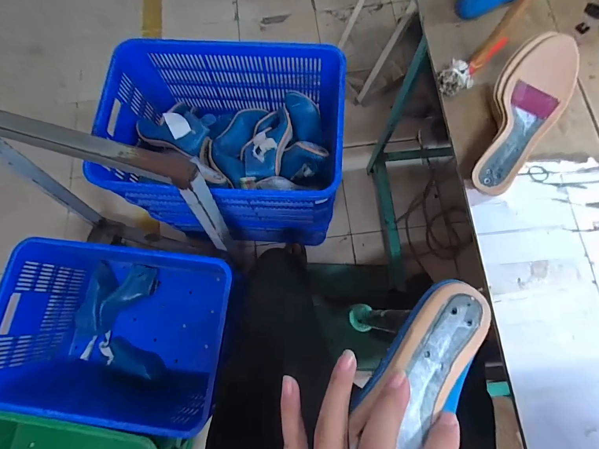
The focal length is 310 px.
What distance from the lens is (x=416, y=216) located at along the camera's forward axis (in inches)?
50.76

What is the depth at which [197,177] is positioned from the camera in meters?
0.593

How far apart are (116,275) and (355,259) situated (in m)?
0.912

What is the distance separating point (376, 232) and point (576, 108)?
790 millimetres

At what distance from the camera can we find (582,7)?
0.606 metres

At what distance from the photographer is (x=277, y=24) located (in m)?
1.650

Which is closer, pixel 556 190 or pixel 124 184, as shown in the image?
pixel 556 190

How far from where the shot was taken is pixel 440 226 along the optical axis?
49.53 inches

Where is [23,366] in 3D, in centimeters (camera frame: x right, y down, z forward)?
(-84.0, 43.4, 93.1)

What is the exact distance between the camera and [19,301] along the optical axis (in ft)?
2.918

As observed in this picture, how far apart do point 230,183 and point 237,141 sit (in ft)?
0.640

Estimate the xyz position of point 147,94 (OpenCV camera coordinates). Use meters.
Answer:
(-0.464, -0.398, 0.936)

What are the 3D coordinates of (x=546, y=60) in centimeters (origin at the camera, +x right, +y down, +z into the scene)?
(38.0, -25.3, 47.1)

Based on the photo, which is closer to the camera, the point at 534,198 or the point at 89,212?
the point at 534,198

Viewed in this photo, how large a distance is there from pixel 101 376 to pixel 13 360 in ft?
0.775

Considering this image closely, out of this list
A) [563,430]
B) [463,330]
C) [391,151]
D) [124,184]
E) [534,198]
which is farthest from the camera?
[391,151]

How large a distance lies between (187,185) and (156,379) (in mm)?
757

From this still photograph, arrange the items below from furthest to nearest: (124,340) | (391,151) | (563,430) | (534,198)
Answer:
(391,151) > (124,340) > (534,198) > (563,430)

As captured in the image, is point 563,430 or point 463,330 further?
point 563,430

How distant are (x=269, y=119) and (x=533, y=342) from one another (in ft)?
2.952

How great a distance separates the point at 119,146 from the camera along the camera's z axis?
56.6cm

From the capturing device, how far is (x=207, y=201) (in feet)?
2.164

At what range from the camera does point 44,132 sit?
21.79 inches
